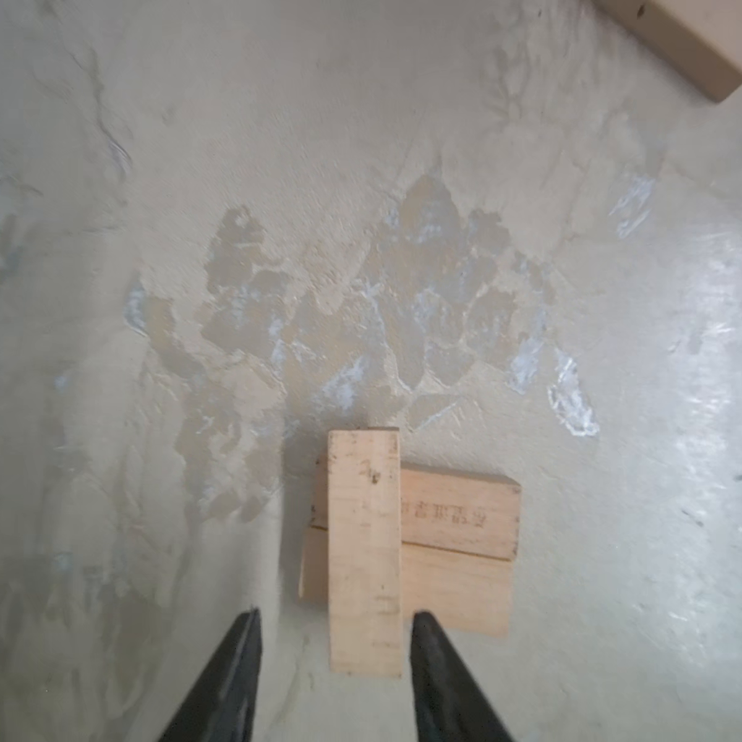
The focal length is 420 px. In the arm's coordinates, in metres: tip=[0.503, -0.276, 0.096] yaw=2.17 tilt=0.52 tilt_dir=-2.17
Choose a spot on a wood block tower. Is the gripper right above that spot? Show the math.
Wood block tower: pixel (363, 552)
Where the gripper would land: (361, 519)
Error right in the picture: about 0.000 m
Error up in the picture: about -0.010 m
Picture right, in the arm's axes = (cos(yaw), sin(yaw)) = (cos(2.17), sin(2.17)) = (-0.564, 0.826)
Picture up, in the arm's axes = (-sin(yaw), cos(yaw)) = (-0.826, -0.564)
Move = error right * picture right + error up * picture up = 0.000 * (-0.564, 0.826) + (-0.010) * (-0.826, -0.564) = (0.008, 0.006) m
Goal = tip + move = (0.503, -0.276) + (0.008, 0.006) = (0.511, -0.270) m
Length of the move = sqrt(0.008^2 + 0.006^2) = 0.010 m
Lined up (within 0.02 m)? 0.010 < 0.02, so yes
